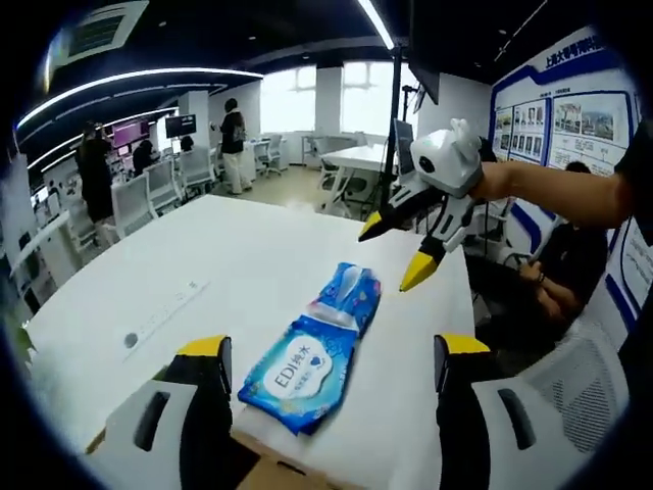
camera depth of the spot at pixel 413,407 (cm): 22
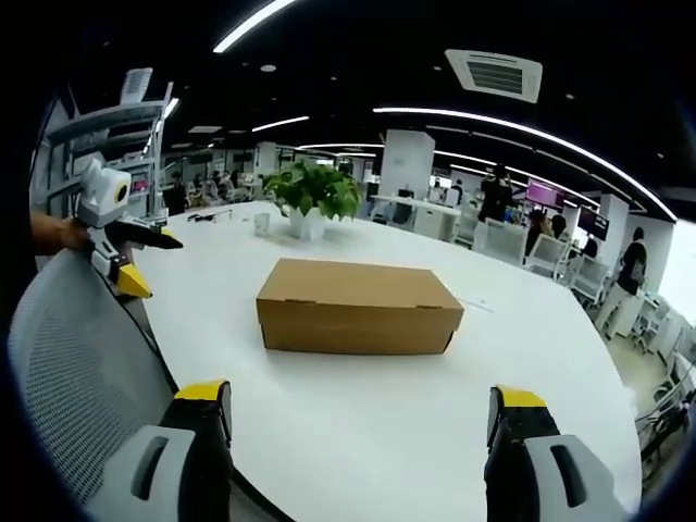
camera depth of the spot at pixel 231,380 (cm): 25
